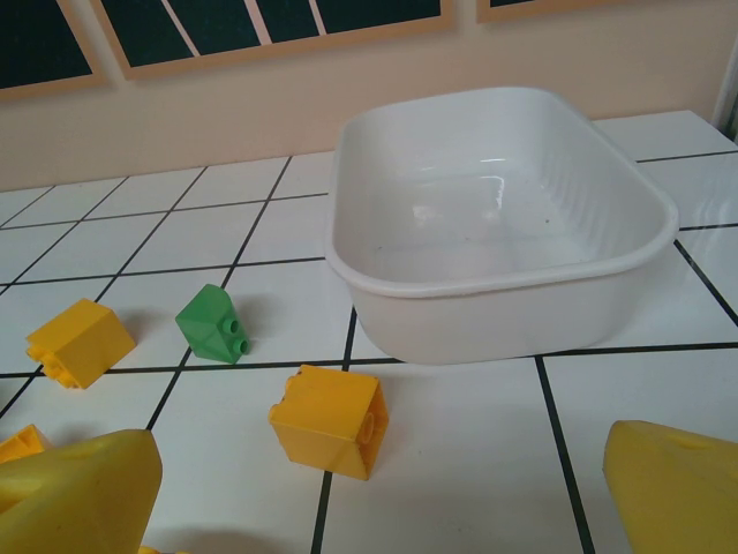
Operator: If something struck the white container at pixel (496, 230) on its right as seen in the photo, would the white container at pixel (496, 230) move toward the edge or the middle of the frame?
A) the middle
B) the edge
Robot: A
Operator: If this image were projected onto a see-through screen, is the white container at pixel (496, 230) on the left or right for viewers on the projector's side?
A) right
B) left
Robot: A
